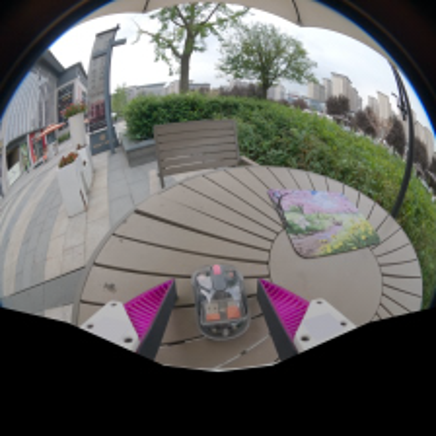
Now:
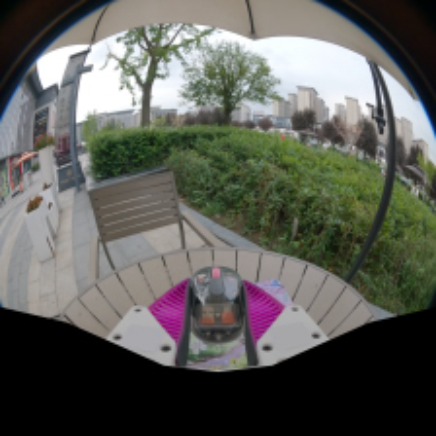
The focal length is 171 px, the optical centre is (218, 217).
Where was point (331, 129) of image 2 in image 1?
[364, 119]
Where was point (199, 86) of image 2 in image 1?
[236, 61]
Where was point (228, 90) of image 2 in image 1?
[265, 67]
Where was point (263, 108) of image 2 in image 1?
[299, 88]
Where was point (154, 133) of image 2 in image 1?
[195, 99]
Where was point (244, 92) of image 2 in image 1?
[281, 70]
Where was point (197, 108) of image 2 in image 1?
[232, 82]
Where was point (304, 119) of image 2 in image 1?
[339, 105]
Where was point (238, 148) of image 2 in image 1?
[279, 119]
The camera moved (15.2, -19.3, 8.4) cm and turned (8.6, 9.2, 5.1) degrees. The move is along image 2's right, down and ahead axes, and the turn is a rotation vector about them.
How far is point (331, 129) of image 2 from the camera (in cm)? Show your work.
In image 1: (364, 119)
Lens distortion: too large to triangulate
Depth ≈ 376.7 cm
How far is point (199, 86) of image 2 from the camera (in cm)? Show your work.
In image 1: (236, 61)
Lens distortion: too large to triangulate
Depth ≈ 455.0 cm
